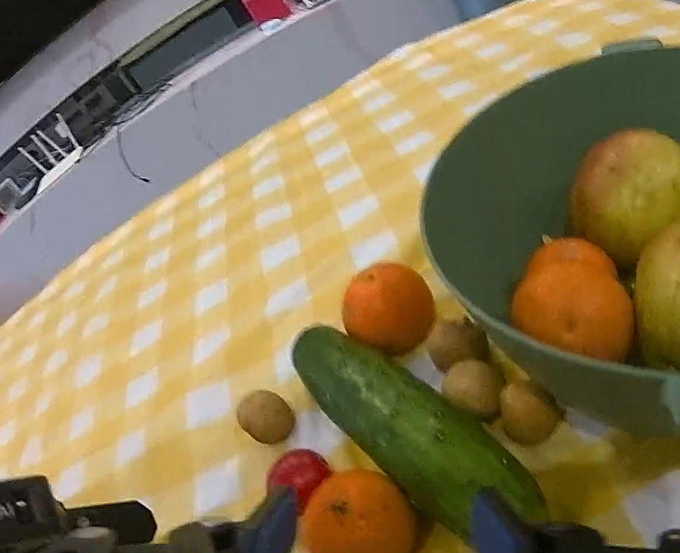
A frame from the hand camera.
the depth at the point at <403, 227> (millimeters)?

The depth is 353 millimeters.

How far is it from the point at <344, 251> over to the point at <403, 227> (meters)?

Close to 0.042 meters.

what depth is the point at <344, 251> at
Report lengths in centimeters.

I'd say 36.5 centimeters.

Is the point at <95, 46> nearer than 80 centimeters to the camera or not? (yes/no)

no

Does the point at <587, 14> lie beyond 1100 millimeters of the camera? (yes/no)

no

